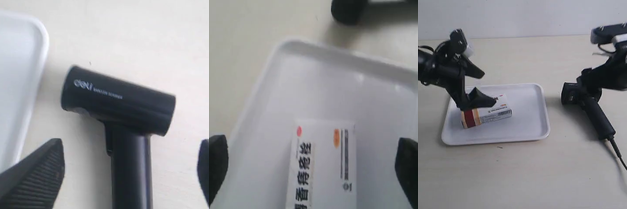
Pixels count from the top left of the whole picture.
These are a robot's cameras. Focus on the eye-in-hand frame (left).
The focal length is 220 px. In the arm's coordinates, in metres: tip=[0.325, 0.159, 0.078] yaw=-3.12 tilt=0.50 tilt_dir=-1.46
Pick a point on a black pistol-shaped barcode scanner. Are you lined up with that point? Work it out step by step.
Black pistol-shaped barcode scanner: pixel (118, 107)
Going straight down, the gripper lands at: (132, 141)
Gap right in the picture ≈ -0.010 m
Gap up in the picture ≈ 0.028 m
Picture right, in the arm's axes = (cos(yaw), sin(yaw)) = (cos(-3.12), sin(-3.12)) = (-1.000, -0.022)
Picture up, in the arm's axes = (-sin(yaw), cos(yaw)) = (0.022, -1.000)
Move = gap right · picture right + gap up · picture up = -0.010 · (-1.000, -0.022) + 0.028 · (0.022, -1.000) = (0.011, -0.028) m
Target = tip + move = (0.325, 0.159) + (0.011, -0.028) = (0.336, 0.131) m
Length of the move = √(0.011² + (-0.028)²) = 0.030 m
Lined up (within 0.02 m)? 0.030 ≥ 0.02, so no
